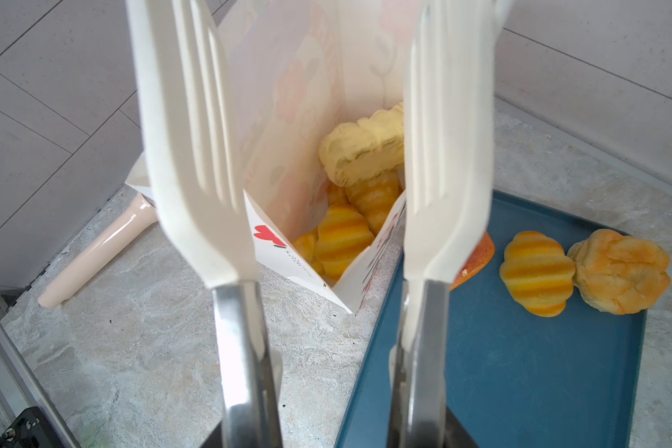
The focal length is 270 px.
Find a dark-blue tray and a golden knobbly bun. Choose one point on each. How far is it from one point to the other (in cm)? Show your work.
Dark-blue tray: at (542, 376), depth ≈ 29.9 cm
Golden knobbly bun: at (621, 279), depth ≈ 27.8 cm
Difference in the image plane ≈ 12.4 cm
Depth difference = 29.9 - 27.8 = 2.1 cm
Total distance = sqrt(difference in the image plane^2 + depth difference^2) = sqrt(12.4^2 + 2.1^2) = 12.6 cm
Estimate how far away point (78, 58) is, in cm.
38.6
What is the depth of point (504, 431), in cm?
29.0
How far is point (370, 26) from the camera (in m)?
0.23
